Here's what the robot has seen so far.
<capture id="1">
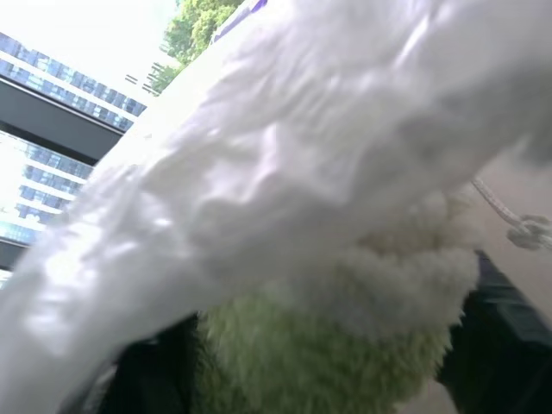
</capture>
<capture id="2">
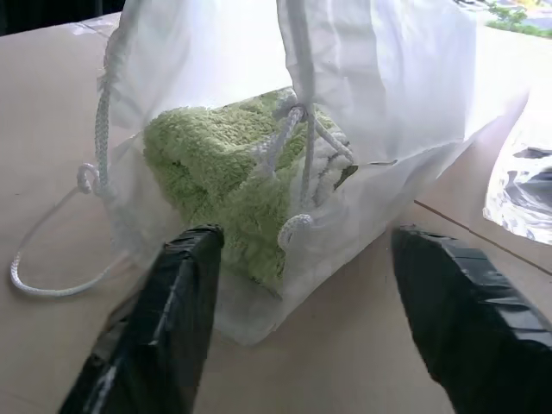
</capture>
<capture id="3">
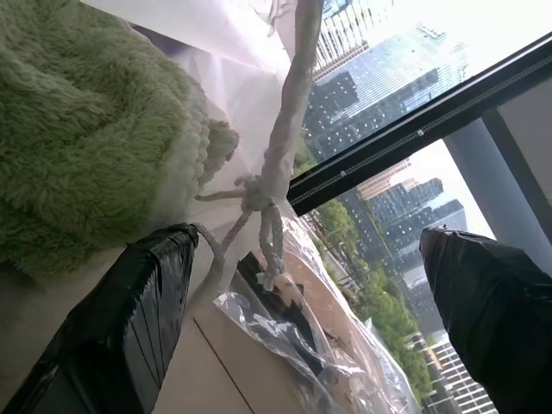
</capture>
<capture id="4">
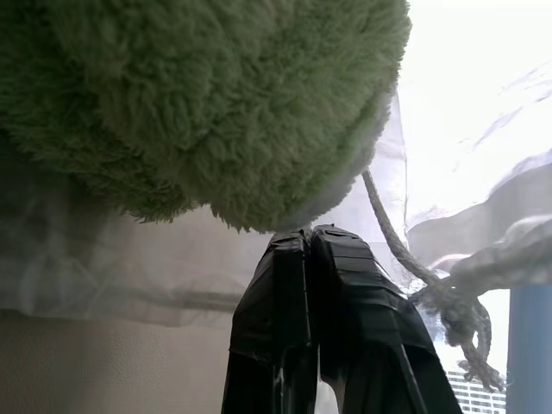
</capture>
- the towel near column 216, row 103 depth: 0.055 m
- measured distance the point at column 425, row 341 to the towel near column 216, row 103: 0.055 m
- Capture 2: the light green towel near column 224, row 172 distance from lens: 0.147 m
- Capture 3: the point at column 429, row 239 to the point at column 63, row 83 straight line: 0.108 m
